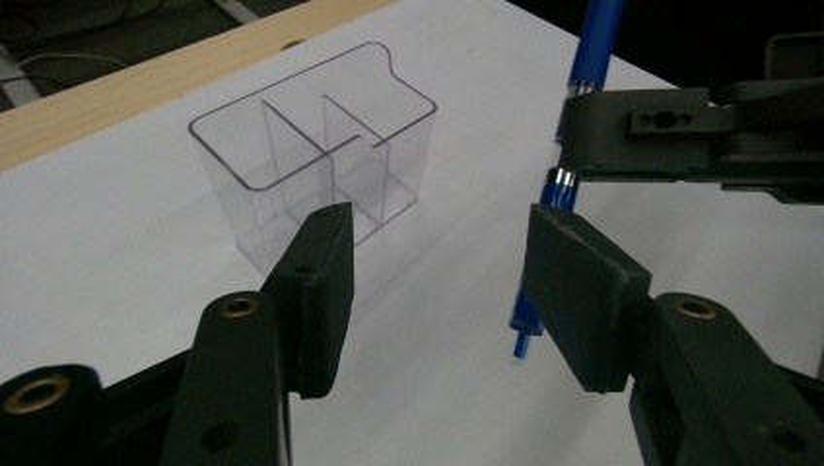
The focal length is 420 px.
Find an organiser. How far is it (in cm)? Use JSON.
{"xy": [313, 144], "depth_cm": 21.3}
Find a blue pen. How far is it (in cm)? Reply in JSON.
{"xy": [587, 76], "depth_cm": 14.0}
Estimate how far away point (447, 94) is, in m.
0.405
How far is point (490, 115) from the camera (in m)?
0.394
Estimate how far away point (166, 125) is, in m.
0.342
